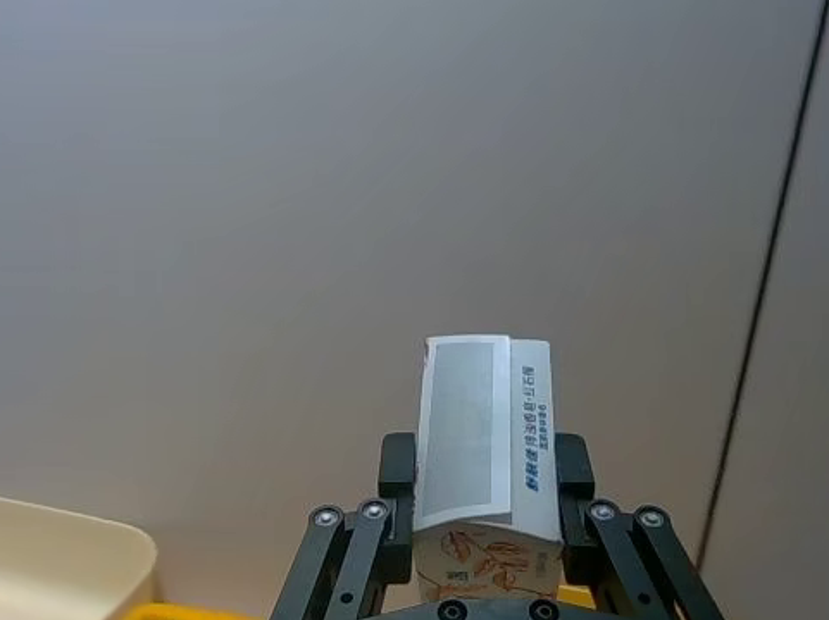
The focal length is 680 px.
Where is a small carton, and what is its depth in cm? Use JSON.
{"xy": [486, 538], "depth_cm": 15.0}
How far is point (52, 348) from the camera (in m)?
0.51
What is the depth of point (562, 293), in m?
0.42
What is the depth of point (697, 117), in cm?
37.6
